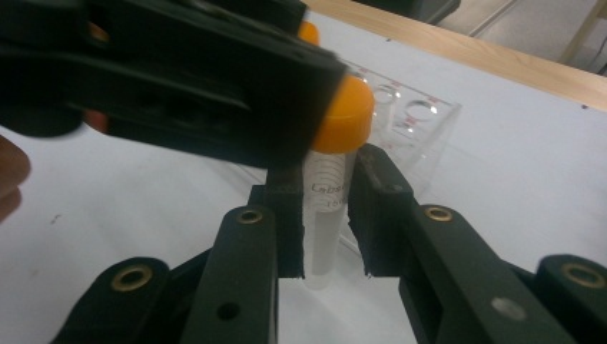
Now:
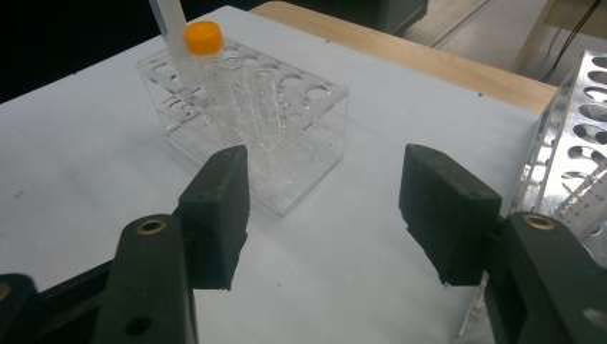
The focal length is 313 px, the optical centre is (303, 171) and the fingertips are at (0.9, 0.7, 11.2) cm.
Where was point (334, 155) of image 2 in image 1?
[421, 182]
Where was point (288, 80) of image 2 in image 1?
[379, 94]
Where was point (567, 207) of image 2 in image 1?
out of view
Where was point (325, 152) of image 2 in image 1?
[418, 183]
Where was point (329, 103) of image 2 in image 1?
[438, 127]
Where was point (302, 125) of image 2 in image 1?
[413, 157]
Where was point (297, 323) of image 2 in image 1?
out of view
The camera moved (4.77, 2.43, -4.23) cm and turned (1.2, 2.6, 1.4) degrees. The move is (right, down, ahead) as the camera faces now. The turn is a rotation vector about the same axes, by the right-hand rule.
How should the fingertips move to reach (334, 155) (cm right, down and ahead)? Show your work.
In image 1: (421, 182)
Lens distortion: small
Without the rotation = (421, 182) rotated by (-1.2, -2.6, -1.4) degrees = (405, 186)
Shift in x = 405 - 334 = 71 px
Pixels from centre = 405 - 303 = 102 px
Depth = (focal length · move right - pixels from centre · move ahead) / shift = (313 · 4.77 - 102 · (-4.23)) / 71 = (1493.01 - (-431.46)) / 71 = 1924.47 / 71 = 27.1 cm
Right of the camera = (x - centre x) · depth / focal length = (334 - 303) · 27.1 / 313 = 2.7 cm
Down from the camera = (y - centre y) · depth / focal length = (155 - 171) · 27.1 / 313 = -1.4 cm
From the fingertips = (right, down, depth) - fingertips = (2.7, -1.4, 27.1) - (0.9, 0.7, 11.2) = (1.8, -2.1, 15.9) cm
Between the fingers? no
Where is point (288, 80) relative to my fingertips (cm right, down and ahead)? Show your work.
In image 1: (379, 94)
Lens distortion: small
Without the rotation = (379, 94) rotated by (-1.2, -2.6, -1.4) degrees = (362, 100)
Shift in x = 362 - 288 = 74 px
Pixels from centre = 362 - 303 = 59 px
Depth = (focal length · move right - pixels from centre · move ahead) / shift = (313 · 4.77 - 59 · (-4.23)) / 74 = (1493.01 - (-249.57)) / 74 = 1742.58 / 74 = 23.5 cm
Right of the camera = (x - centre x) · depth / focal length = (288 - 303) · 23.5 / 313 = -1.1 cm
Down from the camera = (y - centre y) · depth / focal length = (80 - 171) · 23.5 / 313 = -6.8 cm
From the fingertips = (right, down, depth) - fingertips = (-1.1, -6.8, 23.5) - (0.9, 0.7, 11.2) = (-2.0, -7.5, 12.3) cm
Between the fingers? no
